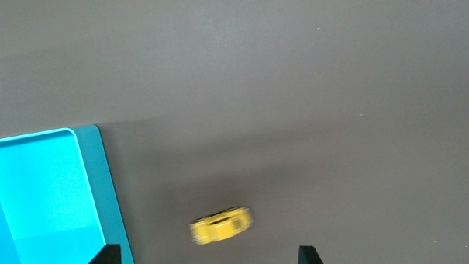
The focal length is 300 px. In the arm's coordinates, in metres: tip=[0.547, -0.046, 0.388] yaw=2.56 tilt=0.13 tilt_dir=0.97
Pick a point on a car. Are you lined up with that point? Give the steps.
Car: pixel (221, 224)
Spot straight below the gripper: (224, 123)
Offset right in the image ≈ -0.009 m
Offset up in the image ≈ -0.168 m
Image right, in the arm's axes = (cos(yaw), sin(yaw)) = (cos(2.56), sin(2.56)) = (-0.836, 0.549)
Image up, in the arm's axes = (-sin(yaw), cos(yaw)) = (-0.549, -0.836)
Move = offset right · image right + offset up · image up = -0.009 · (-0.836, 0.549) + (-0.168) · (-0.549, -0.836) = (0.100, 0.136) m
Goal = tip + move = (0.547, -0.046) + (0.100, 0.136) = (0.647, 0.090) m
Length of the move = √(0.100² + 0.136²) = 0.169 m
Lined up (within 0.02 m)? 0.169 ≥ 0.02, so no
